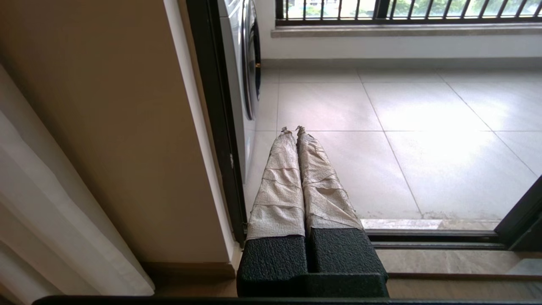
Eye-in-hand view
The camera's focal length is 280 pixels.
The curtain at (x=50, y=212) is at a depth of 435 millimetres.
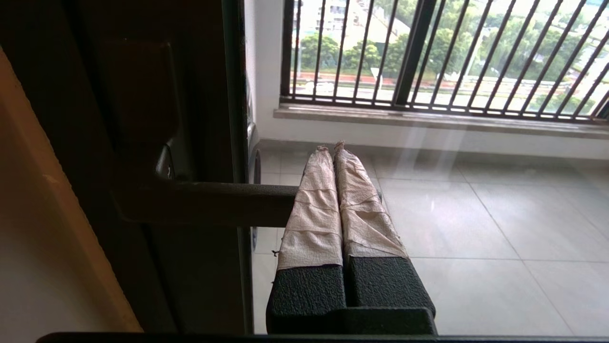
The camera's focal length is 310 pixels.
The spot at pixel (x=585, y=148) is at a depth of 2071 millimetres.
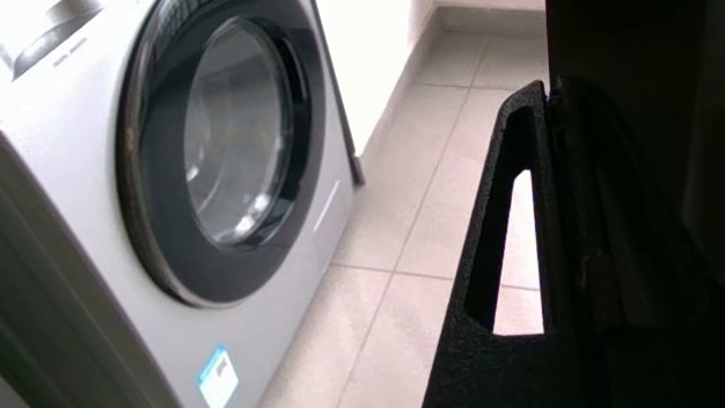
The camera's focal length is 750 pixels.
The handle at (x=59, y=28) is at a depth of 786 millimetres.
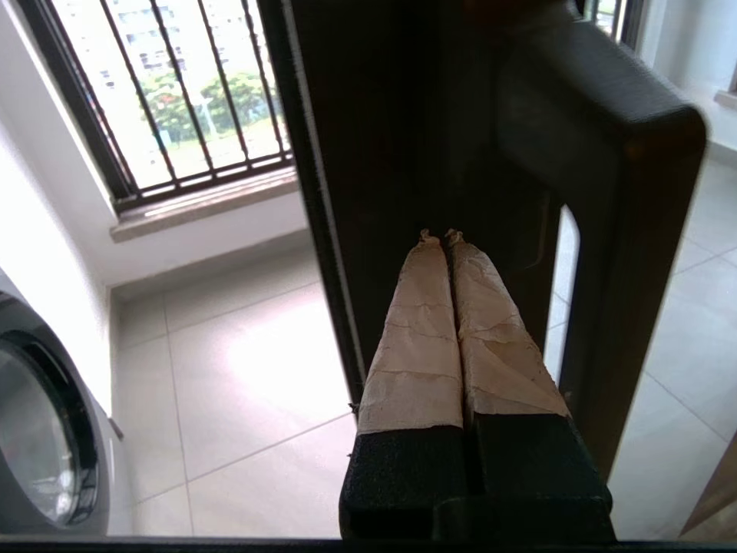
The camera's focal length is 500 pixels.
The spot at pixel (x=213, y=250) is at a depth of 1797 millimetres.
